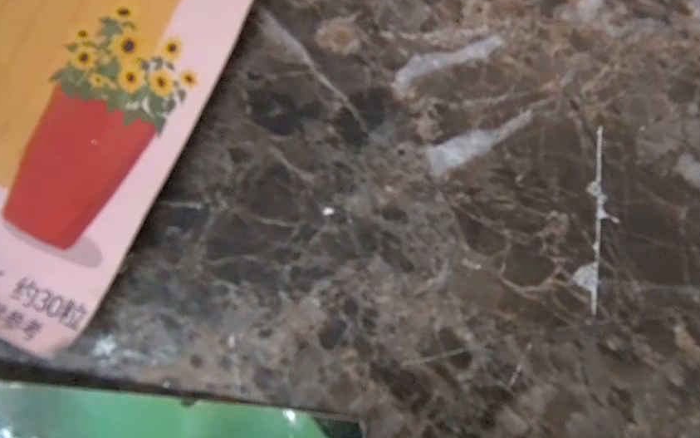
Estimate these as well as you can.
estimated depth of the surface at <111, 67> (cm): 11
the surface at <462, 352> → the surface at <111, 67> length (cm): 8
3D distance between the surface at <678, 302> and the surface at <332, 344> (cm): 7
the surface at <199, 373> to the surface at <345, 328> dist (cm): 3
